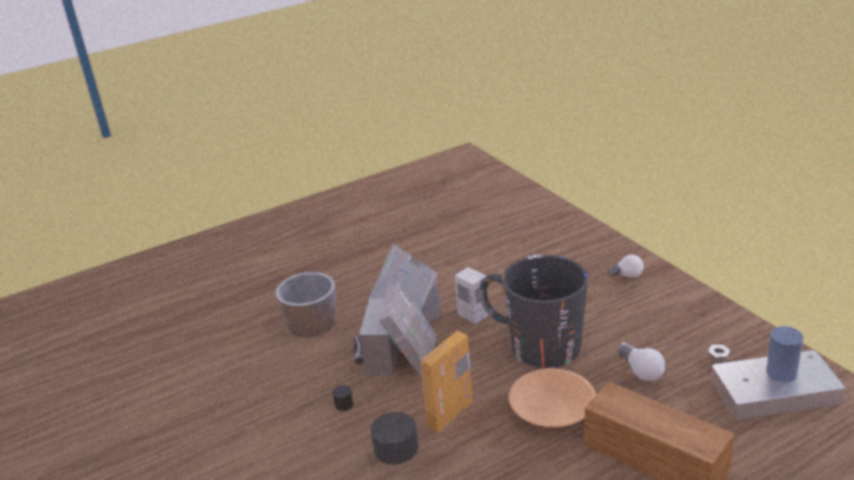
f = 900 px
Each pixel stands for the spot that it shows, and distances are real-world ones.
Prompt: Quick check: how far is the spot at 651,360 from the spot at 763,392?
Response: 11.5 cm.

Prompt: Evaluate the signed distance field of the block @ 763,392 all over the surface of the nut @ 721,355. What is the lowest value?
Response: 2.4 cm.

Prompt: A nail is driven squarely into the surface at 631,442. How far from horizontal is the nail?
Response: 0 deg.

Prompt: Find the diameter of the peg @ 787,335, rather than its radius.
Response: 3.1 cm.

